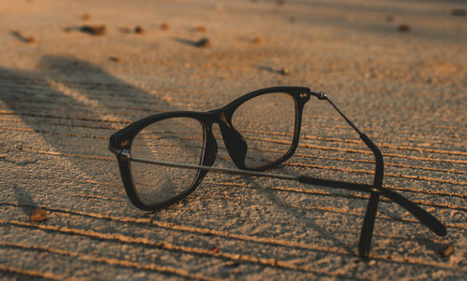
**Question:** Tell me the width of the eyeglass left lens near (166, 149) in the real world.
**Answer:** 1.7 in

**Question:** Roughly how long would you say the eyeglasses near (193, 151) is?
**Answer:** 6.2 in

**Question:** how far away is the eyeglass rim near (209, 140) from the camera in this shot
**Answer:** 9.1 in

